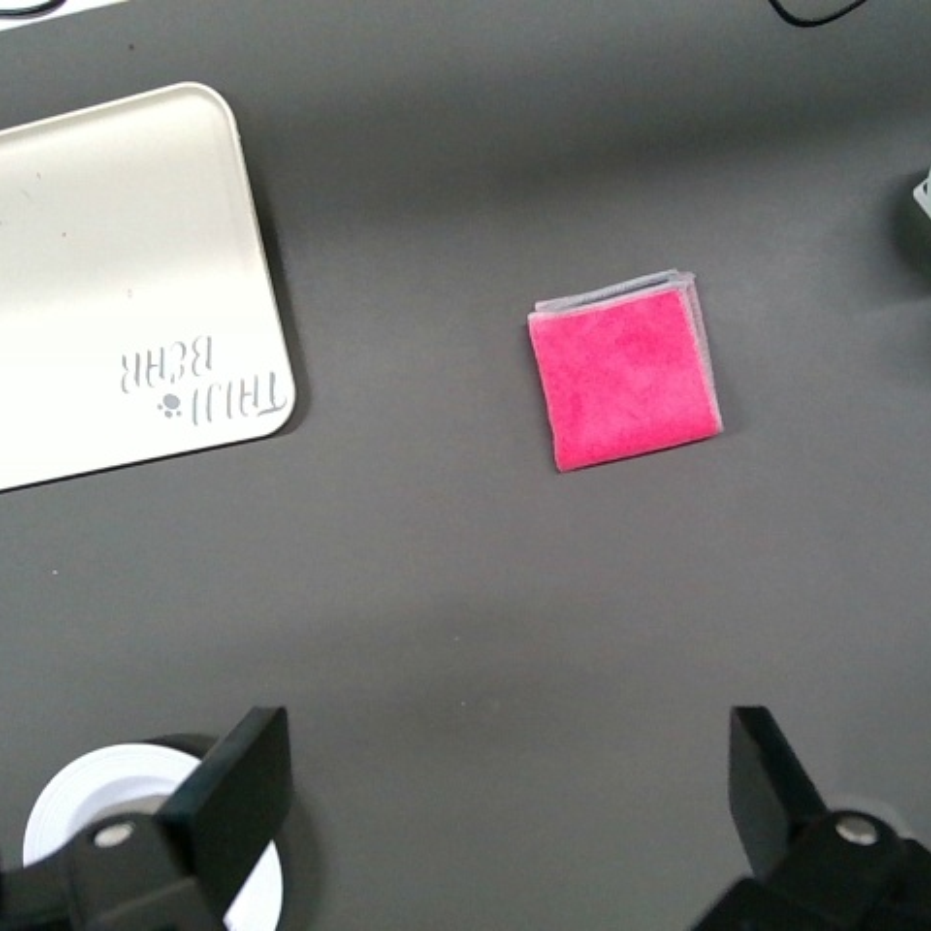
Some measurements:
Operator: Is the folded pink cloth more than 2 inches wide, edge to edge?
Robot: yep
